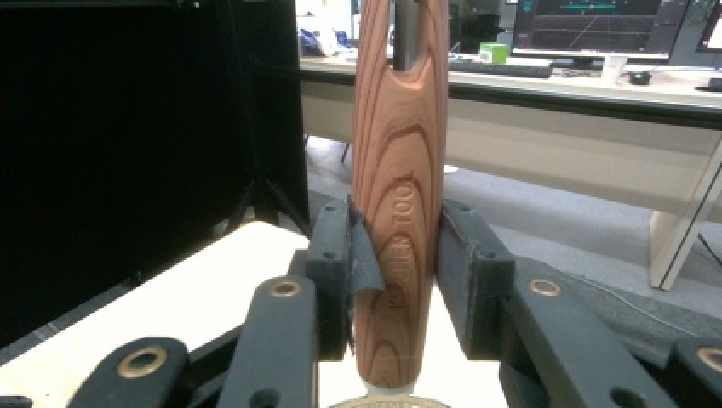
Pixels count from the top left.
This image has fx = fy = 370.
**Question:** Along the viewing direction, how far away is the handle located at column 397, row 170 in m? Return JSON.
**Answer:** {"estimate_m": 0.092}

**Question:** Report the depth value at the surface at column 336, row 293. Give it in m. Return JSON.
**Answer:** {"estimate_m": 0.075}

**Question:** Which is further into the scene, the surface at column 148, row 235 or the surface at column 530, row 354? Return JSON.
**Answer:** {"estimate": "surface at column 148, row 235"}

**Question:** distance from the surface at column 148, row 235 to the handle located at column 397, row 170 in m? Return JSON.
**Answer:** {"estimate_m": 1.451}

